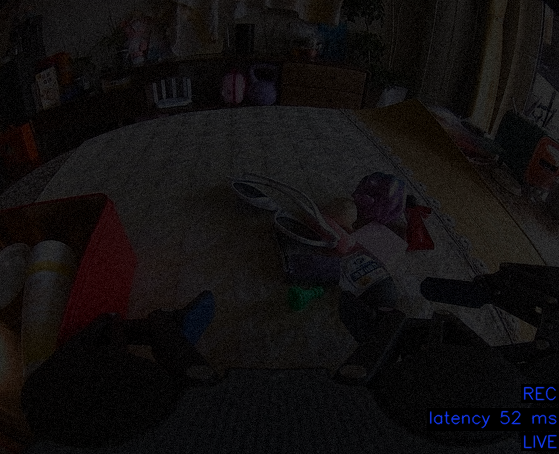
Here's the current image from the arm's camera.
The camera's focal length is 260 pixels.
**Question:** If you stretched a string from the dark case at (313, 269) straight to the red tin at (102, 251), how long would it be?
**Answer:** 0.143 m

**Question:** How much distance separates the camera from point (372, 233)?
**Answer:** 0.220 m

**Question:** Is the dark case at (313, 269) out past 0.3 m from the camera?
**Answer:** No

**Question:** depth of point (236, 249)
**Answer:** 0.213 m

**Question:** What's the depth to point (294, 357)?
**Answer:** 0.150 m

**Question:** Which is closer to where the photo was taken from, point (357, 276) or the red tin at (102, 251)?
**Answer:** The red tin at (102, 251)

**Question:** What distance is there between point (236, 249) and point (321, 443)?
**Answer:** 0.183 m

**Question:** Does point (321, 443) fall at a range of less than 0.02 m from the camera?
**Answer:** No

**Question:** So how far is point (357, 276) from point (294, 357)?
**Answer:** 0.073 m

